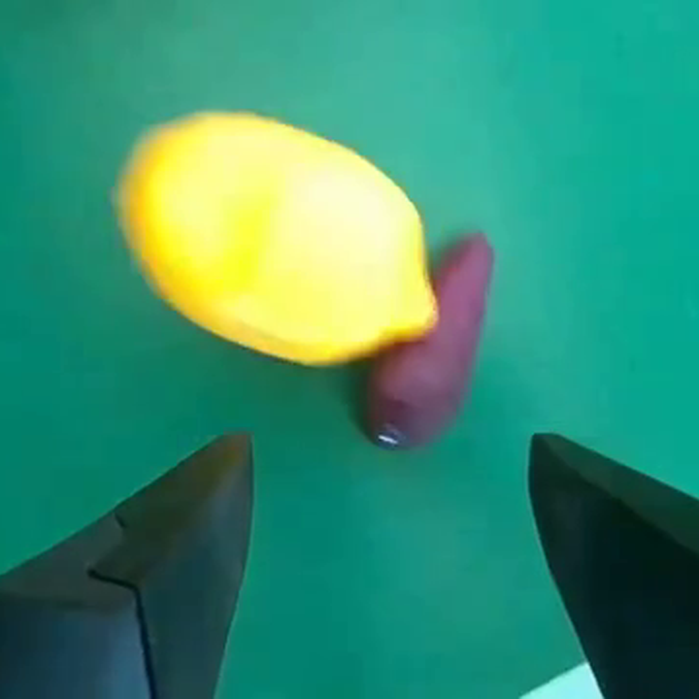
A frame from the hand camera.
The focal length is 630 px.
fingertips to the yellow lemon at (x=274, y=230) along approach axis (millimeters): 27
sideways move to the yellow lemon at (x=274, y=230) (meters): 0.022 to the left
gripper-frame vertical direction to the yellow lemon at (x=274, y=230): up
